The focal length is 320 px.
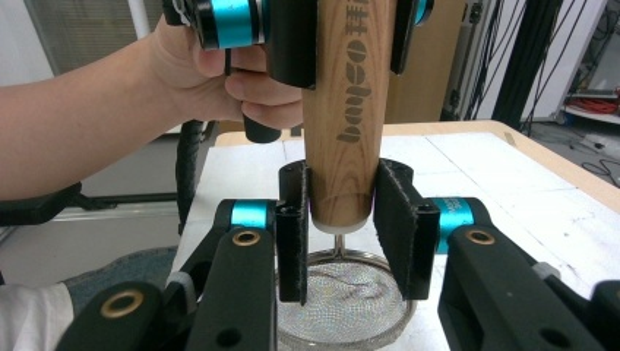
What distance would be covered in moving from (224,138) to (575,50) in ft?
8.624

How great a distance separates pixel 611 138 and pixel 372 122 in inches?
123.21

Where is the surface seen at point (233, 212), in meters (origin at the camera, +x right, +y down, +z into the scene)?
(-0.017, 0.009, 0.072)

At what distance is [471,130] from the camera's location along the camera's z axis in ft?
2.091

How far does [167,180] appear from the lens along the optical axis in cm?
187.6

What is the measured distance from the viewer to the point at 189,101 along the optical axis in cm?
22.6

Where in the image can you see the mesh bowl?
[339, 303]

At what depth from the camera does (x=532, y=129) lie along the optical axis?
2.446m

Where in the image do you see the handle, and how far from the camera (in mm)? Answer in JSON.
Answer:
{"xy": [341, 132], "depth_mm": 82}

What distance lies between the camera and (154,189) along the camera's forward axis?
1790 mm

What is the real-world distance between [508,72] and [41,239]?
6.969 ft

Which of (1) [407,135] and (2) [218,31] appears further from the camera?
(1) [407,135]

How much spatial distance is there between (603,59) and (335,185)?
366.3cm

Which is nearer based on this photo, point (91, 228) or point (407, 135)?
point (407, 135)

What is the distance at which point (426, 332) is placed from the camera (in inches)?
9.62

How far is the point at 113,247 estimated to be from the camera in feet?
4.462

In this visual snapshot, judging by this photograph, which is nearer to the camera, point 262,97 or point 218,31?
point 218,31

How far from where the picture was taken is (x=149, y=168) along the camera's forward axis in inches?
79.29

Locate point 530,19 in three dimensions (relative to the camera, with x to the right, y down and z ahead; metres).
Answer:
(0.809, -0.569, 1.156)
